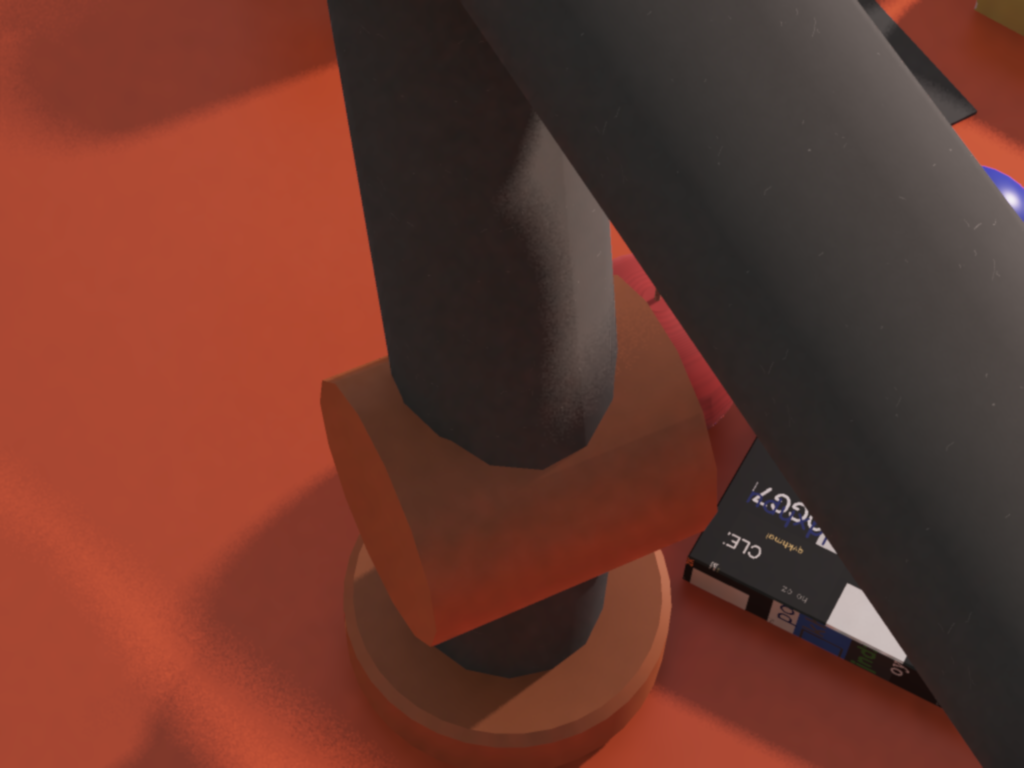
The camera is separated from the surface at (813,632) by 84 cm.
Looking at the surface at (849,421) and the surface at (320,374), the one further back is the surface at (320,374).
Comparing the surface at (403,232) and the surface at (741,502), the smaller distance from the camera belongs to the surface at (403,232).
